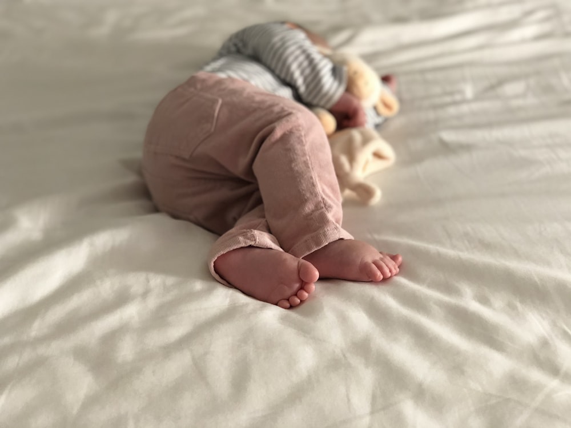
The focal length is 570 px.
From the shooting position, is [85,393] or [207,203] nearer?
[85,393]

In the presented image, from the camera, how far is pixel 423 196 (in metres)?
0.89

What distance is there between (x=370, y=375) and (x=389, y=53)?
3.19ft

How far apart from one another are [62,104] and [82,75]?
126 mm

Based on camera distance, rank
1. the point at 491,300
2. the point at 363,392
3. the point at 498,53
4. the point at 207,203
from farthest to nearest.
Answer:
the point at 498,53 > the point at 207,203 > the point at 491,300 > the point at 363,392

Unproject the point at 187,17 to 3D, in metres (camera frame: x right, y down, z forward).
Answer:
(-0.25, -0.51, 1.48)

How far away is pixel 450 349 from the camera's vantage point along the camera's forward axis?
0.57 metres

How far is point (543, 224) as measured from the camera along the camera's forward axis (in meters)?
0.77

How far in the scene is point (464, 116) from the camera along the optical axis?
43.7 inches

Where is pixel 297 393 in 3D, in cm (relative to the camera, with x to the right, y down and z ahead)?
(1, 17, 53)

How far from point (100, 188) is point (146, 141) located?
0.11 metres

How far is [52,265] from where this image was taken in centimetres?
70

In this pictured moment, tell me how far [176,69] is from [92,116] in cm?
24

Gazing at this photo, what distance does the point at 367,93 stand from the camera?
3.59ft

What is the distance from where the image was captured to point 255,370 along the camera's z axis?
1.82 ft

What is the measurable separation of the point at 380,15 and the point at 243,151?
84 centimetres

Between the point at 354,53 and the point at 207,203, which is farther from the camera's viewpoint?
the point at 354,53

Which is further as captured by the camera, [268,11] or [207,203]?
[268,11]

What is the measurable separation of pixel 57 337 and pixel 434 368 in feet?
1.28

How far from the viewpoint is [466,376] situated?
1.78 feet

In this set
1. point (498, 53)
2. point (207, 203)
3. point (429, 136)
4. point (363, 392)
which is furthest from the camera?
point (498, 53)

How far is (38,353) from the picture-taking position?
0.59m

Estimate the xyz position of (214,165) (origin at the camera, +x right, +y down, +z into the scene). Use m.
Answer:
(-0.11, -0.07, 0.85)
